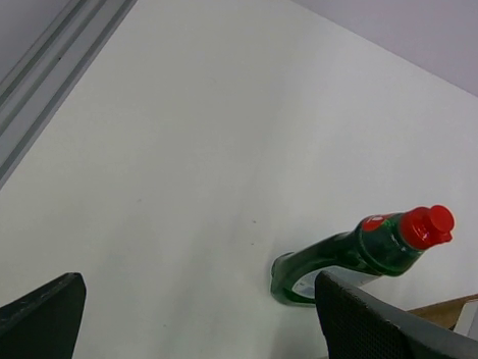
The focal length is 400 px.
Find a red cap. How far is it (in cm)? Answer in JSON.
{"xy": [425, 227], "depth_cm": 27.5}
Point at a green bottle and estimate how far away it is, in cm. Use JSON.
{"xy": [384, 245], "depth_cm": 29.9}
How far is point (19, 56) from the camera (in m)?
0.53
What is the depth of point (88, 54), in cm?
52.5
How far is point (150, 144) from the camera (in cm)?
48.2
